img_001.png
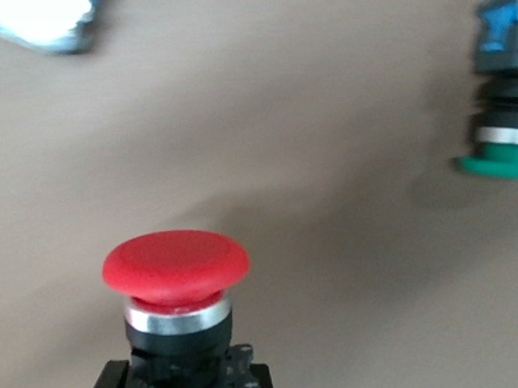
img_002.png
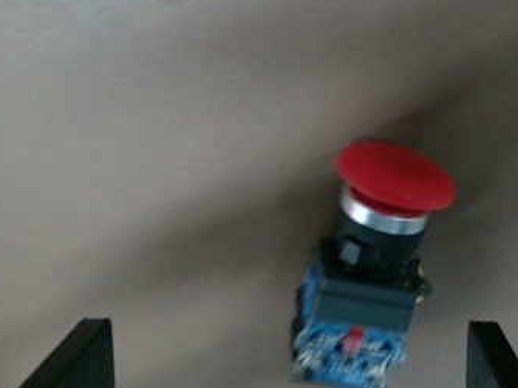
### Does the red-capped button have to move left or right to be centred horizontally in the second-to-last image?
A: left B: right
B

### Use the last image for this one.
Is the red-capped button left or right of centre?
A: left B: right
B

